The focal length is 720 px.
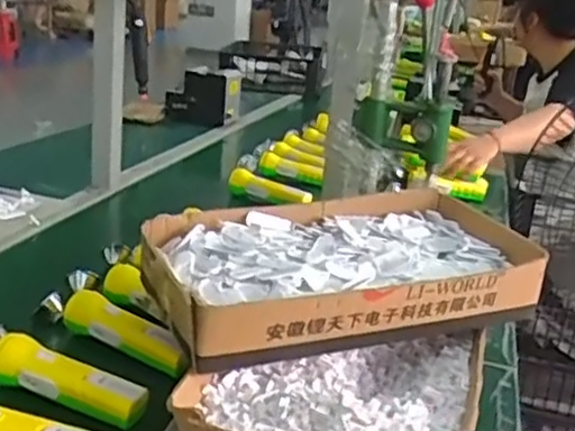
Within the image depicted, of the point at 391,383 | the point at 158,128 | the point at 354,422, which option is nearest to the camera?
the point at 354,422

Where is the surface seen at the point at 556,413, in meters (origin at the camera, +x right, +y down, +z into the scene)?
(0.612, 0.451, 1.627)

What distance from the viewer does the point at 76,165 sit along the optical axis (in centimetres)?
149.5

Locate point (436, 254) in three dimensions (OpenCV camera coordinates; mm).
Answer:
(180, 47, 867)

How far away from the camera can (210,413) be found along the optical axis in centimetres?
66.5

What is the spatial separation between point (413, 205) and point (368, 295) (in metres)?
0.281

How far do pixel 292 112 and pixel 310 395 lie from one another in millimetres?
2301

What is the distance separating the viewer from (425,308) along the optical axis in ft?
2.464

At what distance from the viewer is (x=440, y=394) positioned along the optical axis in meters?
0.709

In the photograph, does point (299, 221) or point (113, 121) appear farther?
point (113, 121)

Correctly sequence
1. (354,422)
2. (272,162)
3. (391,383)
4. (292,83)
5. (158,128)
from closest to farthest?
(354,422) < (391,383) < (272,162) < (158,128) < (292,83)

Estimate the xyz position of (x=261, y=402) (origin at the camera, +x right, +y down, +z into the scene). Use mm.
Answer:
(-25, 177, 688)

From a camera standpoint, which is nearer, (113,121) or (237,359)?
(237,359)

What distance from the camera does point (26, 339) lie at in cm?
77.4

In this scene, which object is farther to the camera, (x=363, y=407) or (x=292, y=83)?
(x=292, y=83)

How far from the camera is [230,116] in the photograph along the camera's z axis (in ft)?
7.087

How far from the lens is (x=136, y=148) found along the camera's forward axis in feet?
7.007

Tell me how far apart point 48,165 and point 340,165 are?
0.613 m

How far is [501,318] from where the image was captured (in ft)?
2.634

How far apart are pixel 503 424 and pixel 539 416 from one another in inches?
38.28

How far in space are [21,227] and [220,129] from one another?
102.3 centimetres

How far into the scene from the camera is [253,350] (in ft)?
2.264

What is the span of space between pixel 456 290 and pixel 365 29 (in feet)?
1.985
